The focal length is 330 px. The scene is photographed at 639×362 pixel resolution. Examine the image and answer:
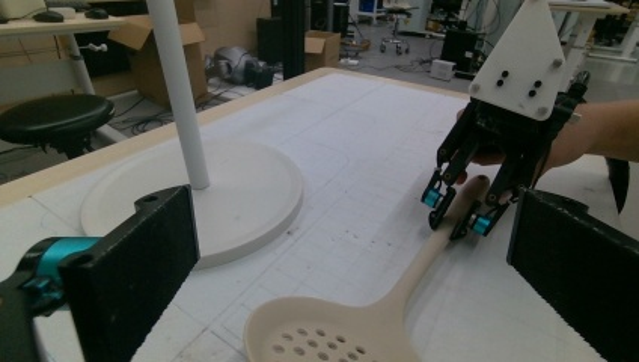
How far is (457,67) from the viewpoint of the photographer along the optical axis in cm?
316.4

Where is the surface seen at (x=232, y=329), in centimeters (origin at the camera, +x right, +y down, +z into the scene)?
(-5.7, 9.7, 21.4)

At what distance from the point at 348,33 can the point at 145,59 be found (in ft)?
7.88

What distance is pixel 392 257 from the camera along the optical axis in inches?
10.78

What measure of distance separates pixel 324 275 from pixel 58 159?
73.05 inches

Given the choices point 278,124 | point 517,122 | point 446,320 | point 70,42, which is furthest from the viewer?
point 70,42

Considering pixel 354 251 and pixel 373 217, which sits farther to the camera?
pixel 373 217

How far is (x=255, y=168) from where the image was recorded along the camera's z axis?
367mm

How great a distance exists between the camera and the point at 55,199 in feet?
1.05

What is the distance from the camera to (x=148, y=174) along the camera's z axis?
1.139ft

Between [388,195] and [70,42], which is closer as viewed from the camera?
[388,195]

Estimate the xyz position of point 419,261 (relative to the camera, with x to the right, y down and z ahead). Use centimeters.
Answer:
(7.9, 6.4, 25.9)

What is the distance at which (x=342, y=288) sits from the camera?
0.24 meters

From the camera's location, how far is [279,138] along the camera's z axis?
459 mm

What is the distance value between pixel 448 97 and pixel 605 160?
279 mm

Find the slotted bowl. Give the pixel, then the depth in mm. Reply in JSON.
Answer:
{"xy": [324, 335], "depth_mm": 202}

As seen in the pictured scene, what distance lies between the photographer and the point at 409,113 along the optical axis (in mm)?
555

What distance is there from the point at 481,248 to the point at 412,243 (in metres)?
0.06
